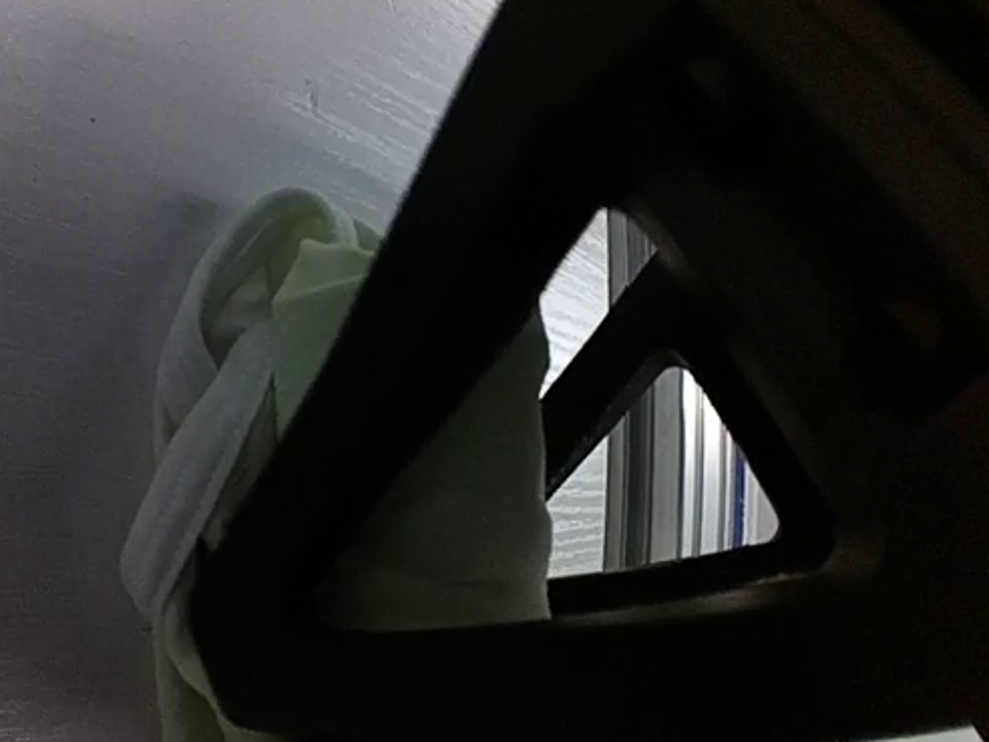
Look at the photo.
Find the depth of the cream-white underwear at pixel (232, 405). Roughly is fine.
77 millimeters
Alignment to the cream-white underwear at pixel (232, 405), two components please: lateral and vertical. Roughly is fine.
left: 22 millimeters and up: 49 millimeters
